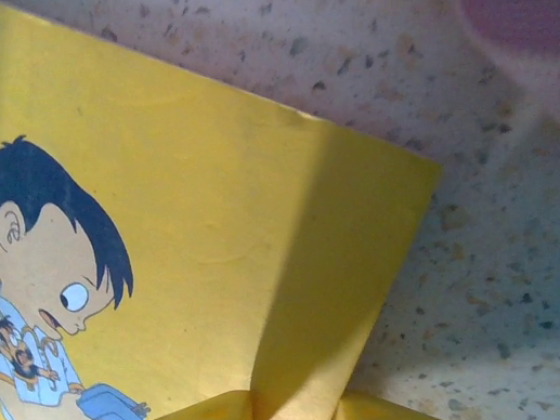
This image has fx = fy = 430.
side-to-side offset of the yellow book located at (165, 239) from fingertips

2.7 cm left

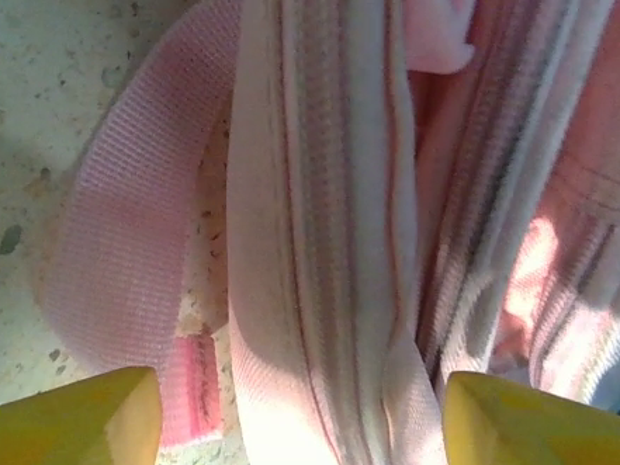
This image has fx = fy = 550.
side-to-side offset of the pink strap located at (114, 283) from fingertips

4.0 cm left

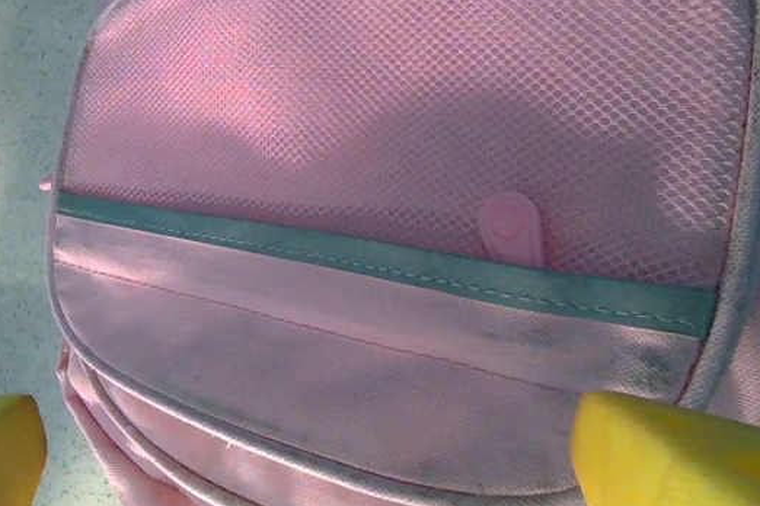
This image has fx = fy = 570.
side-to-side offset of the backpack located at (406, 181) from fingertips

2.7 cm right

